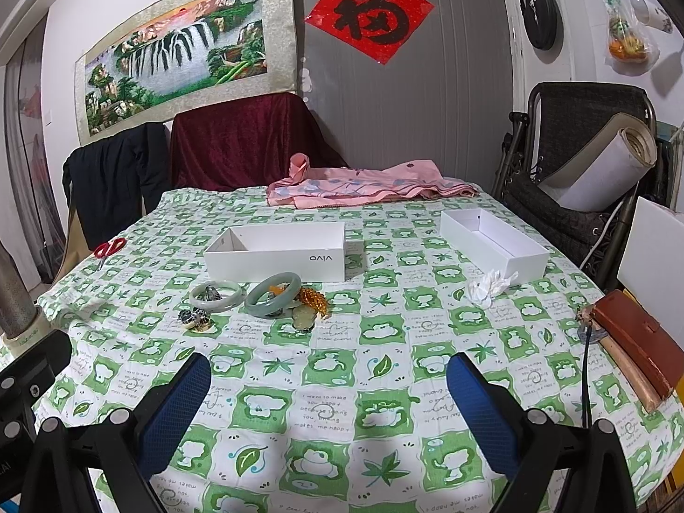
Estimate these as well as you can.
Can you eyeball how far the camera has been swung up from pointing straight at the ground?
63 degrees
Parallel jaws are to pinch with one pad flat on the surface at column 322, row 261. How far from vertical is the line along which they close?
89 degrees
